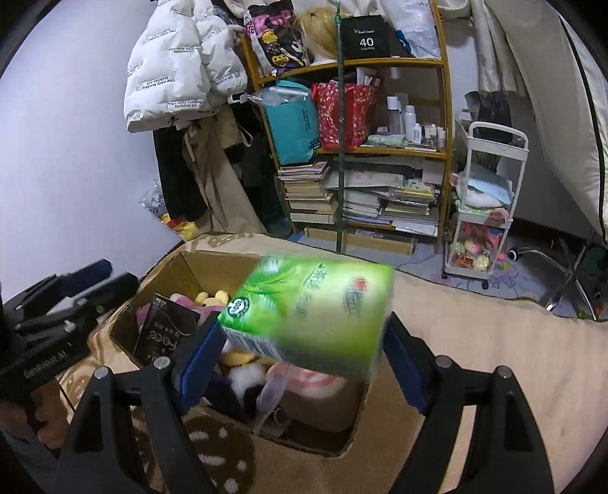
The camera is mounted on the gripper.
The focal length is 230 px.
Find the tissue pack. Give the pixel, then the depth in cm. [312, 312], 9.4 cm
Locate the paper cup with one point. I'd need a view that shows the paper cup, and this one doesn't.
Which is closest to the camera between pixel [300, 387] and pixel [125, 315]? Pixel [300, 387]
